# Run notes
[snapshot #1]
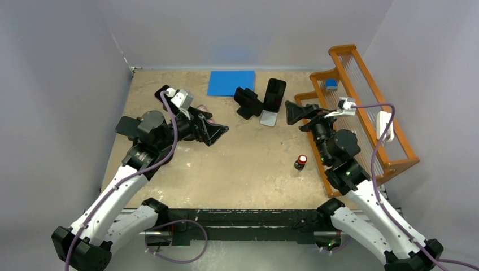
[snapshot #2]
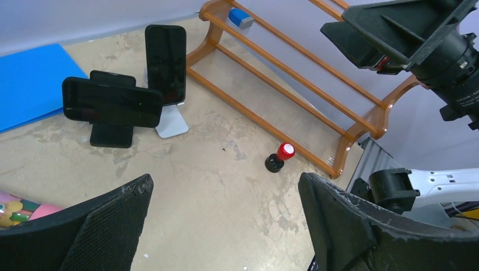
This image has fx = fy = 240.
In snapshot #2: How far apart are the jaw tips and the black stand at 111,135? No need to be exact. roughly 384 millimeters
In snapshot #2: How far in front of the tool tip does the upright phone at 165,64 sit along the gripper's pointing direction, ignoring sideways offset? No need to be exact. roughly 320 millimeters
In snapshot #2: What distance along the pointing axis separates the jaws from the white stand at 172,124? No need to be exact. roughly 290 millimeters
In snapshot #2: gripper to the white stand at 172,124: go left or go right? left
